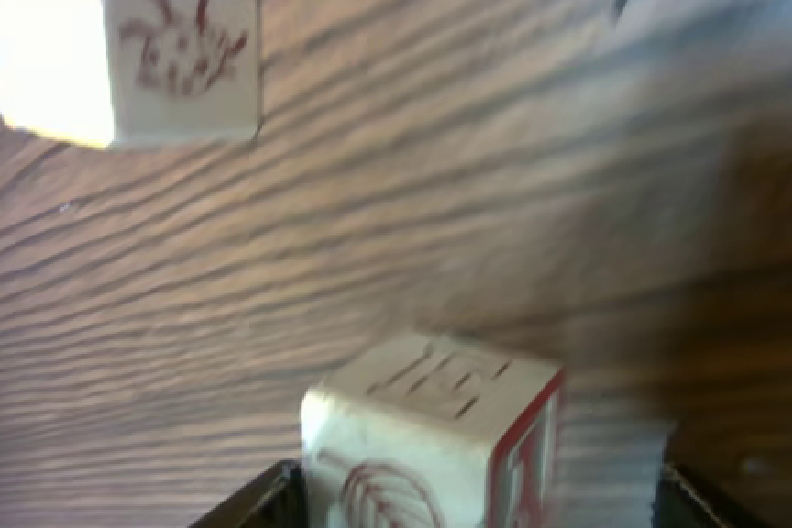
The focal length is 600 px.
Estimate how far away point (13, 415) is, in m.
0.185
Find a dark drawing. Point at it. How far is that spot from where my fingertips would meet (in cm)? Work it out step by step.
Where the fingertips would meet: pixel (477, 494), depth ≈ 9.5 cm
Dark drawing: pixel (187, 48), depth ≈ 9.8 cm
Ahead = object depth - fingertip depth = 9.8 - 9.5 = 0.3 cm
Right of the fingertips ≈ -4.8 cm
Down from the fingertips ≈ -7.2 cm
Straight-line distance = √(ahead² + right² + down²) = √(0.3² + (-4.8)² + (-7.2)²) = 8.7 cm
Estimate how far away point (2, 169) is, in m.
0.157
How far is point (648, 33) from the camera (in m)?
0.079
